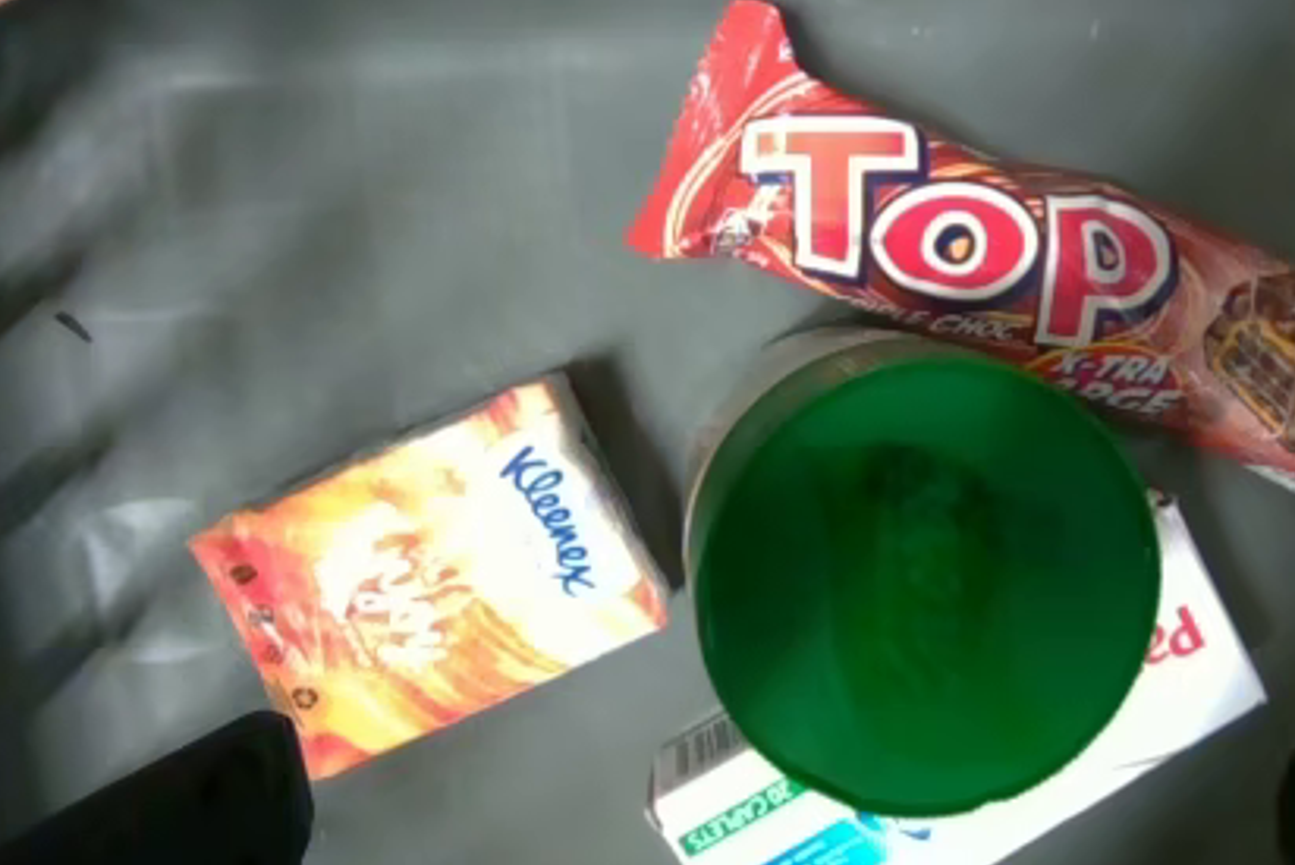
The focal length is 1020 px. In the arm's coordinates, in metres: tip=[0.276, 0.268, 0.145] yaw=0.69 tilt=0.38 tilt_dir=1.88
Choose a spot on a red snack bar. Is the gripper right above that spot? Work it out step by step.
Red snack bar: pixel (1013, 256)
Spot straight below the gripper: (744, 648)
Error right in the picture ≈ 0.058 m
Error up in the picture ≈ 0.053 m
Picture right, in the arm's axes = (cos(yaw), sin(yaw)) = (cos(0.69), sin(0.69)) = (0.771, 0.637)
Picture up, in the arm's axes = (-sin(yaw), cos(yaw)) = (-0.637, 0.771)
Move = error right · picture right + error up · picture up = 0.058 · (0.771, 0.637) + 0.053 · (-0.637, 0.771) = (0.011, 0.078) m
Target = tip + move = (0.276, 0.268) + (0.011, 0.078) = (0.287, 0.346) m
Distance to move = √(0.011² + 0.078²) = 0.079 m
Lined up (within 0.02 m)? 0.079 ≥ 0.02, so no
